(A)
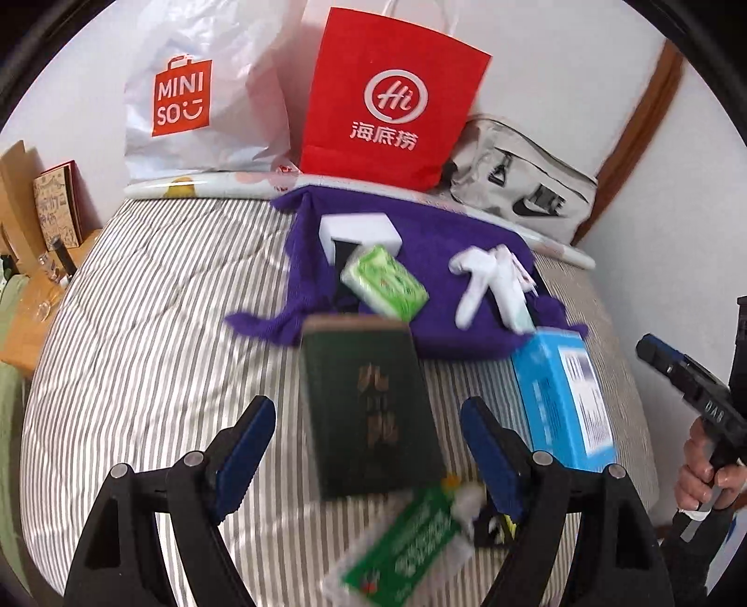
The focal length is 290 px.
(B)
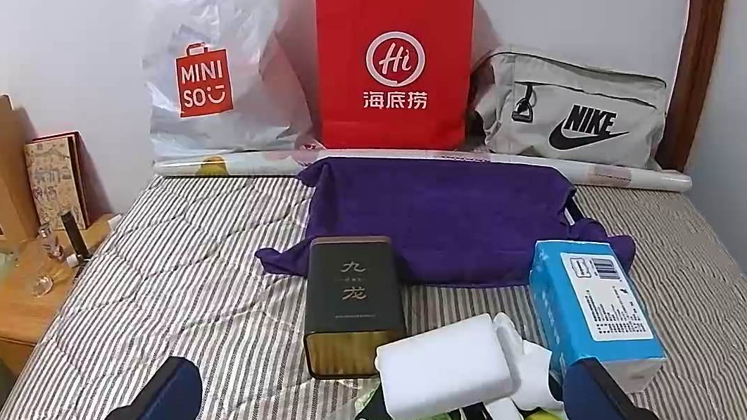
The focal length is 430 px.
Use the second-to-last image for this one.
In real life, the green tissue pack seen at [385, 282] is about 3.2 in long.
